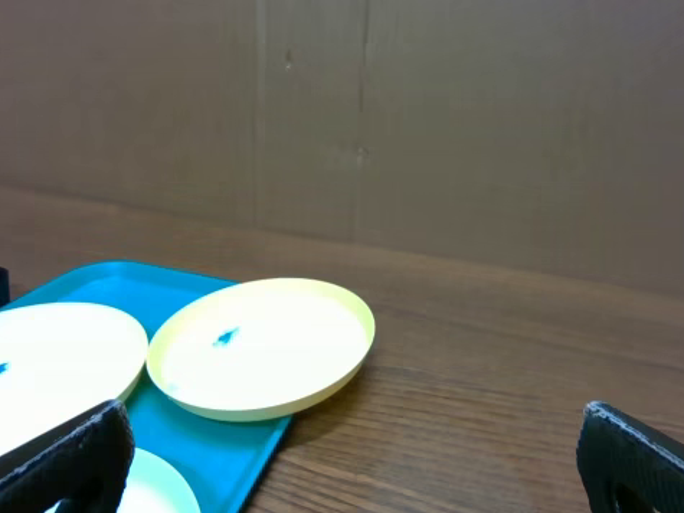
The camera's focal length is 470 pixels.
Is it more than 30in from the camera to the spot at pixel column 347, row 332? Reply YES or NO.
NO
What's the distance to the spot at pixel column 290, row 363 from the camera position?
Approximately 0.392m.
